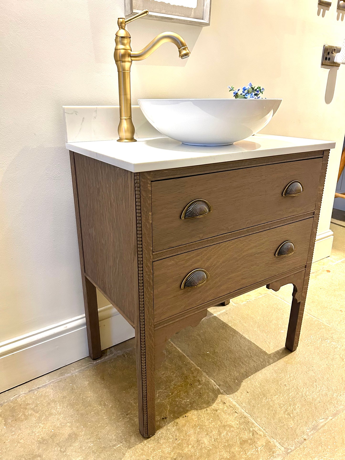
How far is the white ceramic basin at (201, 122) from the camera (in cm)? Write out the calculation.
Endpoints: (138, 104), (280, 104)
Actual size ≈ 34.5 cm
Apparent size = 280 - 138 = 142 px
Focal length ≈ 340 px
Depth = focal length * actual size / apparent size = 340 * 34.5 / 142 = 82.6 cm
